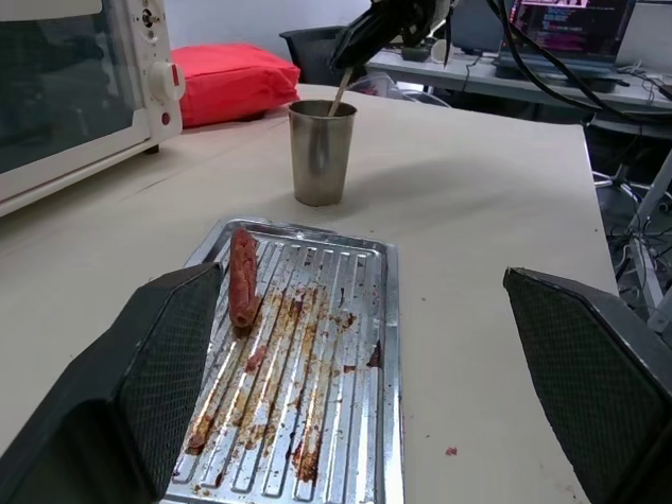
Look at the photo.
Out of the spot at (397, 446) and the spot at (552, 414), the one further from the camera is the spot at (397, 446).
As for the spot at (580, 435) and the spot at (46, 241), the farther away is the spot at (46, 241).
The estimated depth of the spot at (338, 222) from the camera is 14.5 in.
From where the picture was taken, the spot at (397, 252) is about 12.5 in away.
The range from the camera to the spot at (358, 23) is 13.8 in.
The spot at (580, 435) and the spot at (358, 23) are 14.1 in apart.
